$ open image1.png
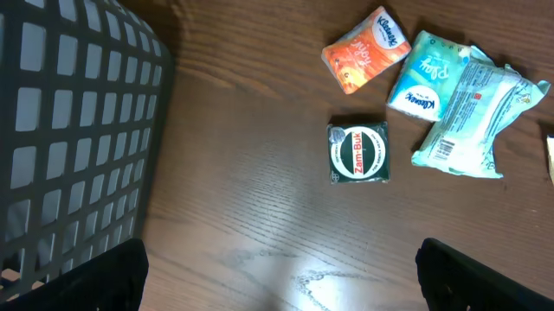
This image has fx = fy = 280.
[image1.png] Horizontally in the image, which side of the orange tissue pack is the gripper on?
left
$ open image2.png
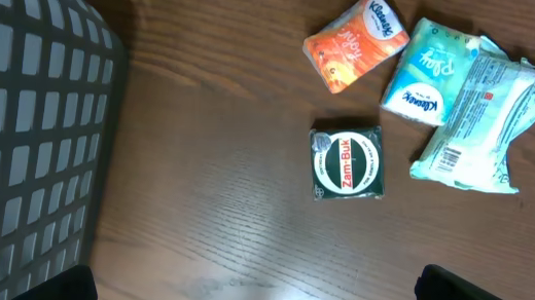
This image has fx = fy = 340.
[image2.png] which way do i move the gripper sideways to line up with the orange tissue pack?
right
